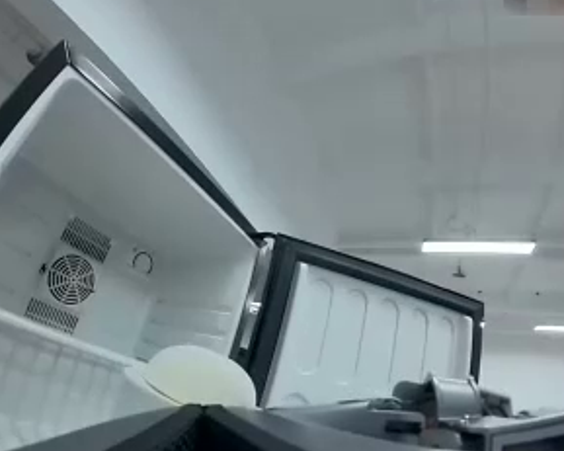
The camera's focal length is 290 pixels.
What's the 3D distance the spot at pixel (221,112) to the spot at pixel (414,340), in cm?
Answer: It's about 200 centimeters.
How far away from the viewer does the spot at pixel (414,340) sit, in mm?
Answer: The spot at pixel (414,340) sits about 465 millimeters away.
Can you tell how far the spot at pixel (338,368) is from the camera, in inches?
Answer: It's roughly 16 inches from the lens.
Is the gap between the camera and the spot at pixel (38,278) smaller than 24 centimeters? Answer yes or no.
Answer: No.
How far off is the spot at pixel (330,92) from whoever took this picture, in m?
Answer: 2.90 meters or so.
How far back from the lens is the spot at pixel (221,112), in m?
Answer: Around 2.08 meters.
